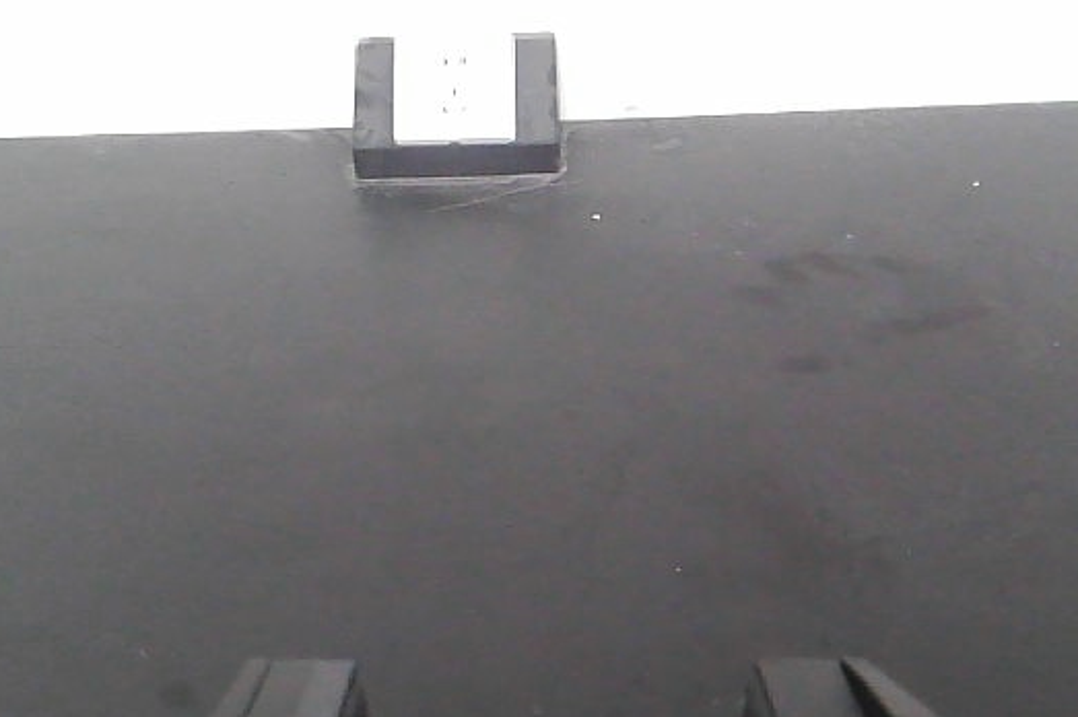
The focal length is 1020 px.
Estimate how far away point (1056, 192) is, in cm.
67.6
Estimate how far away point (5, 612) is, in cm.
43.7
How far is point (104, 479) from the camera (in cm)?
49.8
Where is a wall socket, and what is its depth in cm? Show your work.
Pixel: (456, 83)
Opposite edges: (394, 88), (516, 88)
Apparent size = 516 - 394 = 122 px
Actual size ≈ 8.6 cm
Distance = focal length × actual size / apparent size = 1020 × 8.6 / 122 = 71.9 cm
